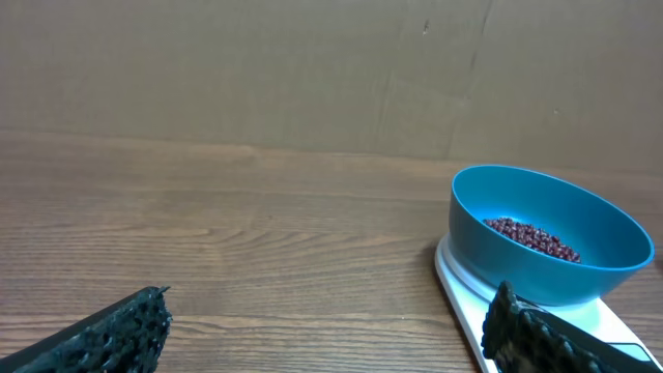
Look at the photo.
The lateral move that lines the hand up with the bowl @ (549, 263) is 16.2cm to the right.
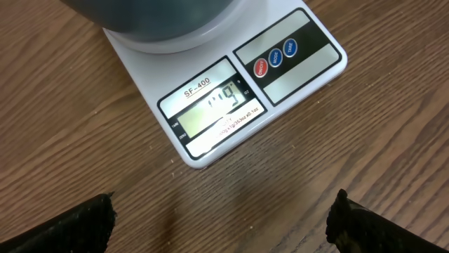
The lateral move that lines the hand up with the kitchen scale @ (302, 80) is 6.0cm to the right.
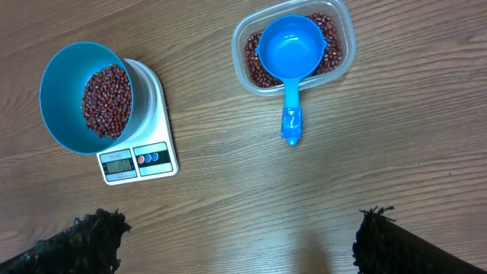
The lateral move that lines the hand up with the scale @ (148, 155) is 16.8cm to the left.
